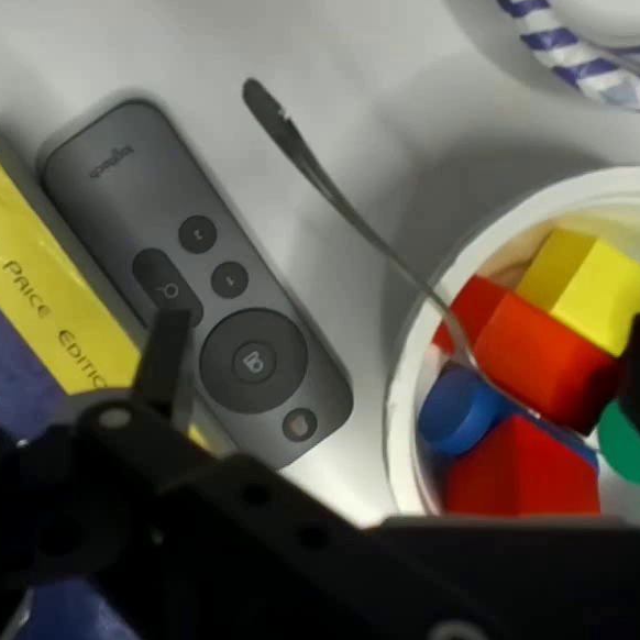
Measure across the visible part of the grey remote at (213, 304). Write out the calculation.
True span ≈ 14.2 cm
Endpoints: (86, 126), (315, 446)
Span in pixels = √((315 − 86)² + (446 − 126)²) = 393 px
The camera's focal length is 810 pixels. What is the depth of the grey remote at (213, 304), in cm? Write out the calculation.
Depth = focal length × true span ÷ span in pixels = 810 × 14.2 ÷ 393 = 29.3 cm
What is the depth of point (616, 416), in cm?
25.6
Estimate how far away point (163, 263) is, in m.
0.28
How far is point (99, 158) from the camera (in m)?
0.27
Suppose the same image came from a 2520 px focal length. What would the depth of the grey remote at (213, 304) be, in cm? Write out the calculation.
Depth = focal length × true span ÷ span in pixels = 2520 × 14.2 ÷ 393 = 91.1 cm
